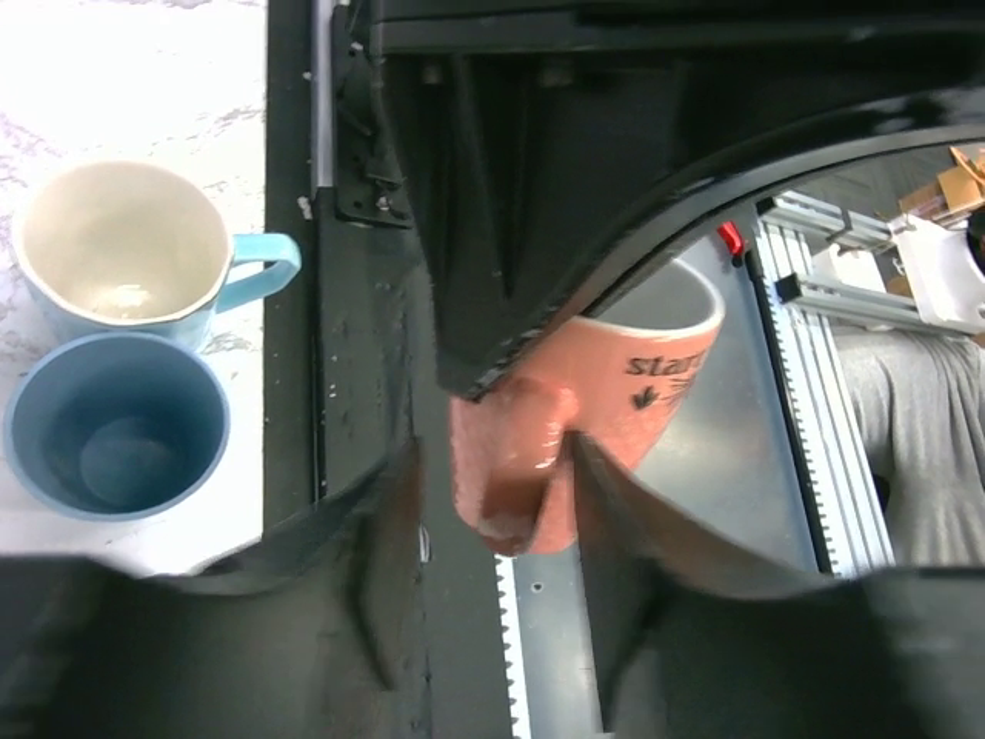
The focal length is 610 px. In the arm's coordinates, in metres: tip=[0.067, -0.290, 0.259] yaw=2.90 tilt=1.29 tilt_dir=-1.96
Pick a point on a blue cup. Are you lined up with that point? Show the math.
Blue cup: at (116, 447)
Spot straight below the gripper: (494, 447)
Gap right in the picture ≈ -0.110 m
Gap up in the picture ≈ 0.045 m
Picture right, in the arm's axes = (cos(yaw), sin(yaw)) = (cos(2.90), sin(2.90)) = (-0.971, 0.239)
Picture up, in the arm's axes = (-sin(yaw), cos(yaw)) = (-0.239, -0.971)
Move = gap right × picture right + gap up × picture up = -0.110 × (-0.971, 0.239) + 0.045 × (-0.239, -0.971) = (0.096, -0.070) m
Goal = tip + move = (0.067, -0.290) + (0.096, -0.070) = (0.163, -0.360) m
Distance to move = √(0.096² + (-0.070)²) = 0.119 m
Lined up (within 0.02 m)? 0.119 ≥ 0.02, so no
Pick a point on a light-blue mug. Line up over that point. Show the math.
Light-blue mug: at (123, 254)
Spot straight below the gripper: (494, 447)
Gap right in the picture ≈ -0.122 m
Gap up in the picture ≈ 0.142 m
Picture right, in the arm's axes = (cos(yaw), sin(yaw)) = (cos(2.90), sin(2.90)) = (-0.971, 0.239)
Picture up, in the arm's axes = (-sin(yaw), cos(yaw)) = (-0.239, -0.971)
Move = gap right × picture right + gap up × picture up = -0.122 × (-0.971, 0.239) + 0.142 × (-0.239, -0.971) = (0.085, -0.167) m
Goal = tip + move = (0.067, -0.290) + (0.085, -0.167) = (0.152, -0.457) m
Distance to move = √(0.085² + (-0.167)²) = 0.187 m
Lined up already (within 0.02 m)? 0.187 ≥ 0.02, so no
